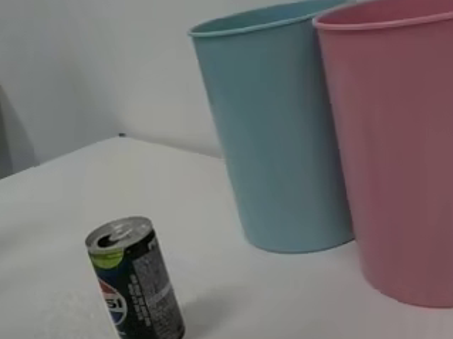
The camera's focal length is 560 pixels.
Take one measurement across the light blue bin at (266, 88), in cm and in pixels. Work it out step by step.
Physical span ~ 26.0 cm
Edge pixels: (267, 7), (273, 250)
Apparent span = sqrt((273 - 267)**2 + (250 - 7)**2) = 243 px
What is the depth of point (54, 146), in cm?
147.1
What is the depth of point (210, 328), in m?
0.47
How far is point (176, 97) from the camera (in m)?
0.91
